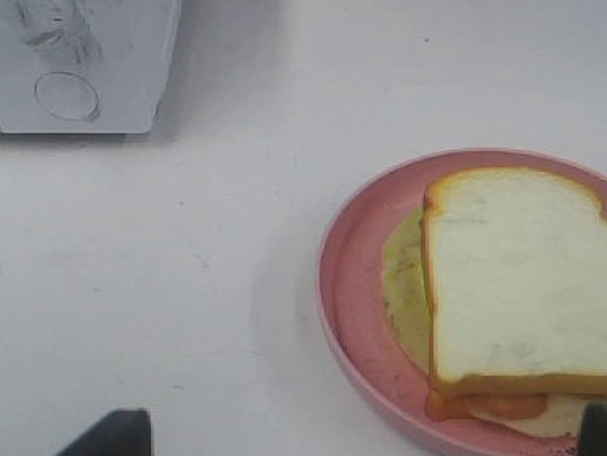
Which one is less deep in the scene, the round pink plate at (352, 288) or the sandwich at (535, 301)?
It looks like the sandwich is nearer.
Is it more than 0.9 m from the camera to point (285, 179)? Answer yes or no.
no
Hey, which is nearer the camera, point (419, 228) or point (305, 201)?
Point (419, 228).
Taking point (397, 346) as the closer one, how much farther is point (212, 142)?
About 0.133 m further away.
Estimate the camera's range to point (283, 451).
Depth: 0.391 m.
Camera-to-point (533, 230) range?
I'd estimate 0.413 m.
